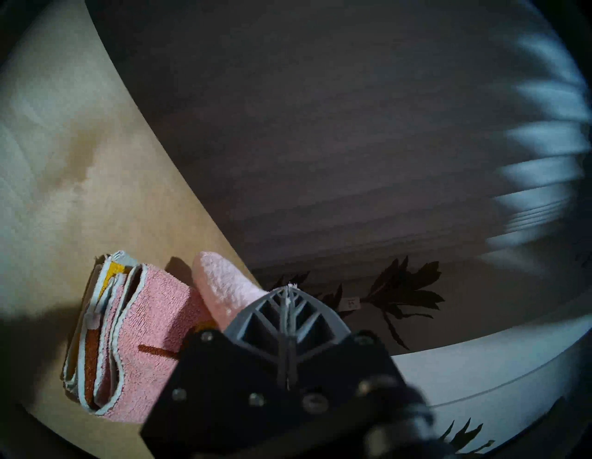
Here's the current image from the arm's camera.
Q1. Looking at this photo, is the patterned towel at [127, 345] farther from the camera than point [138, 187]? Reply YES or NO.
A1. NO.

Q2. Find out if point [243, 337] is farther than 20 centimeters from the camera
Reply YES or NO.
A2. NO.

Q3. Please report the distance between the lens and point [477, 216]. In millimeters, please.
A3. It's 1206 millimeters away.

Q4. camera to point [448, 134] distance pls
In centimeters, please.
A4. Approximately 87 centimeters.

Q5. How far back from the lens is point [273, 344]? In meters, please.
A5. The camera is 0.08 meters from point [273, 344].

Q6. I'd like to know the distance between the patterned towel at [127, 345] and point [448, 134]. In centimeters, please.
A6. ~118 centimeters

